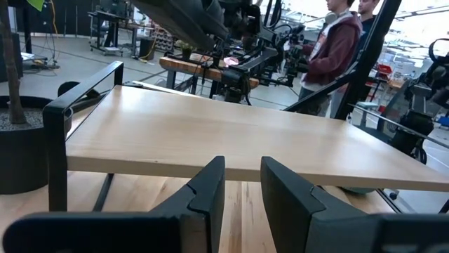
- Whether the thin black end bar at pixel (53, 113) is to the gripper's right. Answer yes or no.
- No
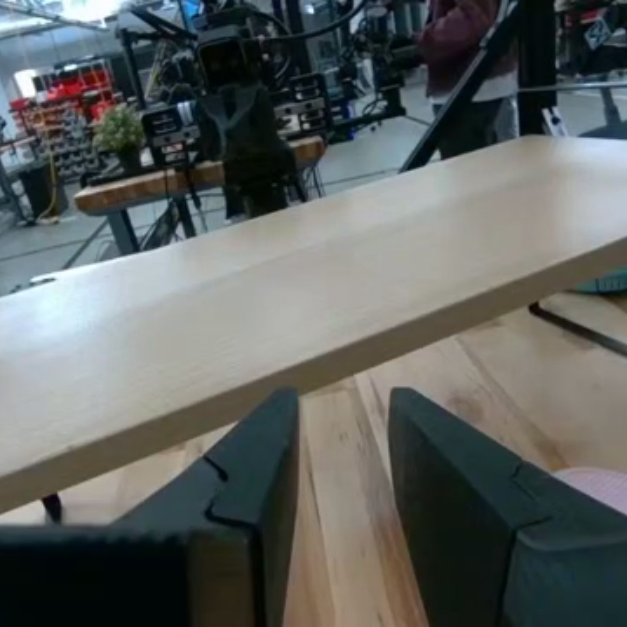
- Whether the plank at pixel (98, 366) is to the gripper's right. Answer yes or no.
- No
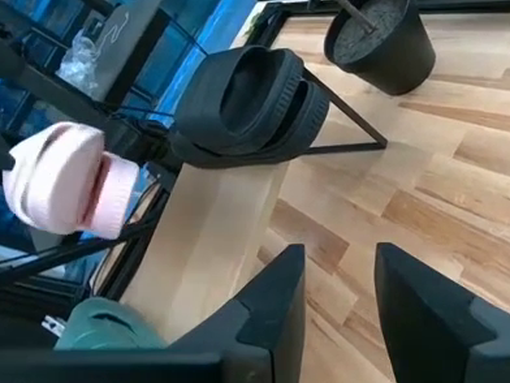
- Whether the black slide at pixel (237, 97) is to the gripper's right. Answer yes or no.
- No
